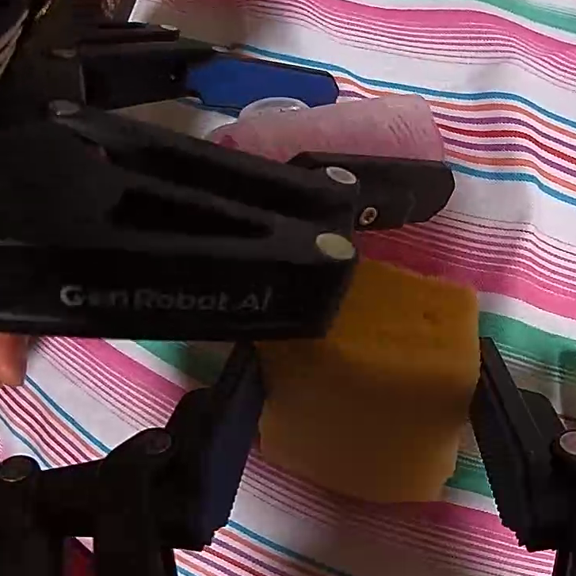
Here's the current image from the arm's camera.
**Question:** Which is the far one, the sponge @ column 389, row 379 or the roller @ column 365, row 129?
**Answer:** the roller

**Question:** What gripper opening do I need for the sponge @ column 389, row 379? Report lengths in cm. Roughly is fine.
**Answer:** 5 cm

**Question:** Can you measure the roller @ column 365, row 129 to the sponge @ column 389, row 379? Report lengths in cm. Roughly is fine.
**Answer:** 7 cm

